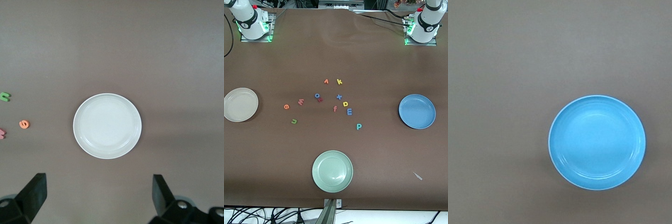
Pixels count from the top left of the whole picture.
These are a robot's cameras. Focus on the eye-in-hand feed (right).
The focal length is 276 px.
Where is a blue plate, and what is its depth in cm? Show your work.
Pixel: (597, 143)
Edges: (548, 142), (646, 142)
Size in pixels = 646 - 548 = 98 px
Real size ≈ 20.0 cm
Distance = focal length × real size / size in pixels = 276 × 20.0 / 98 = 56.3 cm
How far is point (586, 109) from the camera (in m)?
0.564
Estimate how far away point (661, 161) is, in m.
0.593
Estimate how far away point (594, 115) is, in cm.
56.8
